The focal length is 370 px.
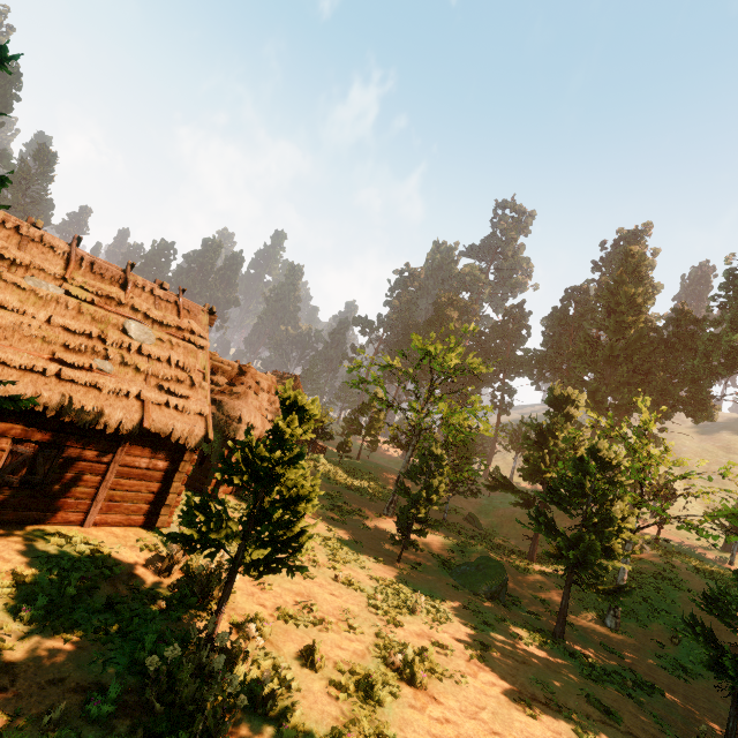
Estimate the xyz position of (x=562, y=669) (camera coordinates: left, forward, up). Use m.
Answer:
(-6.91, 13.20, -10.75)

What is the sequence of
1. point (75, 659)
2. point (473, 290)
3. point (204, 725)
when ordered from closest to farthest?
1. point (204, 725)
2. point (75, 659)
3. point (473, 290)

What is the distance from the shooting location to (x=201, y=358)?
14438 mm

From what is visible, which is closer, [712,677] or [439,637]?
[439,637]

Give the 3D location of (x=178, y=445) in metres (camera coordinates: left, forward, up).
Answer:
(6.43, 12.44, -2.58)

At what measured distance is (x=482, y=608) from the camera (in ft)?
53.8

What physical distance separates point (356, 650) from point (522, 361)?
53.3 meters

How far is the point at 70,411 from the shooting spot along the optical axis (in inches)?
392

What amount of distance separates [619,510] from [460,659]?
9.09 metres

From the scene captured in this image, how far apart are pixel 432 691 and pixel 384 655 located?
1476 millimetres

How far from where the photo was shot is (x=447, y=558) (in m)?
21.8

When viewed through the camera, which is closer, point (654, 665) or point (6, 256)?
point (6, 256)

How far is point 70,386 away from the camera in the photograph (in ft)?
33.3

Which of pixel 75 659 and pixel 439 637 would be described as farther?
pixel 439 637

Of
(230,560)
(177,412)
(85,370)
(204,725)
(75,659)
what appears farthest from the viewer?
(177,412)

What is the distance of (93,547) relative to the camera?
32.9 ft

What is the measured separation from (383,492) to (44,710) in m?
29.6

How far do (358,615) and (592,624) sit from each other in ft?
47.7

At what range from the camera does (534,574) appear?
2297 cm

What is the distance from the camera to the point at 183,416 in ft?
40.6

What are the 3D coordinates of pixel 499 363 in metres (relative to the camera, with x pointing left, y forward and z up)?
(-21.76, 61.34, 0.86)

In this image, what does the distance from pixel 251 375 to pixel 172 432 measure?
808 cm

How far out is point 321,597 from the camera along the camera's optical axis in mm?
12438
